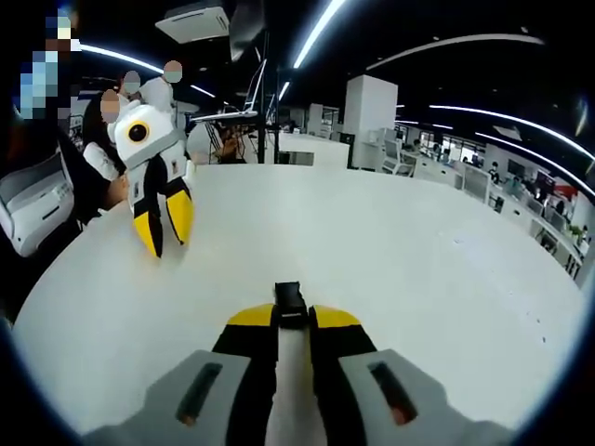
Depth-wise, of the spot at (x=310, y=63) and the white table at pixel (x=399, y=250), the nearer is the white table at pixel (x=399, y=250).
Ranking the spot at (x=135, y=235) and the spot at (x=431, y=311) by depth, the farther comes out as the spot at (x=135, y=235).
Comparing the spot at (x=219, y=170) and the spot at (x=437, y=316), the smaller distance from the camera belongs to the spot at (x=437, y=316).
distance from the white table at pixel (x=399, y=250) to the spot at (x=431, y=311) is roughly 10.0 cm
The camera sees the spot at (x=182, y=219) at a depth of 15.9 cm.
